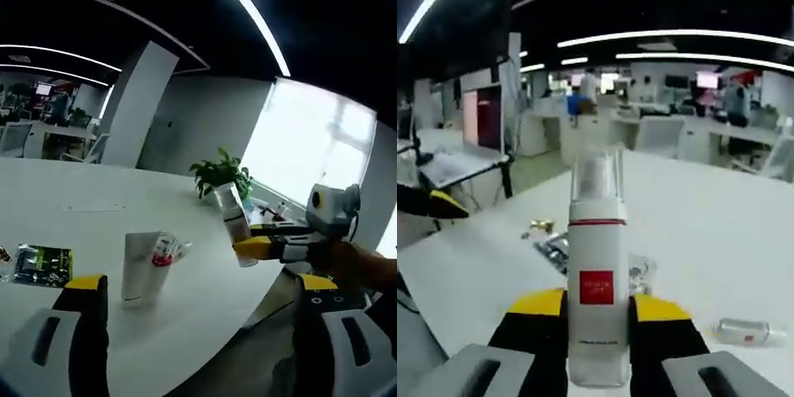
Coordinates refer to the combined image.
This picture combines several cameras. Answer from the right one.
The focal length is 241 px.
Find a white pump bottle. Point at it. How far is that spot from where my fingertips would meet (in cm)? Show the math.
Where the fingertips would meet: pixel (621, 280), depth ≈ 12.8 cm
White pump bottle: pixel (596, 262), depth ≈ 10.0 cm
Forward = object depth − fingertip depth = 10.0 − 12.8 = -2.8 cm
Right of the fingertips ≈ -1.3 cm
Down from the fingertips ≈ -2.1 cm
Straight-line distance = √(forward² + right² + down²) = √((-2.8)² + (-1.3)² + (-2.1)²) = 3.7 cm
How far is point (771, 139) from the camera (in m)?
2.108
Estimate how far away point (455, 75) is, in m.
0.705
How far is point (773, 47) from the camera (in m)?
3.630
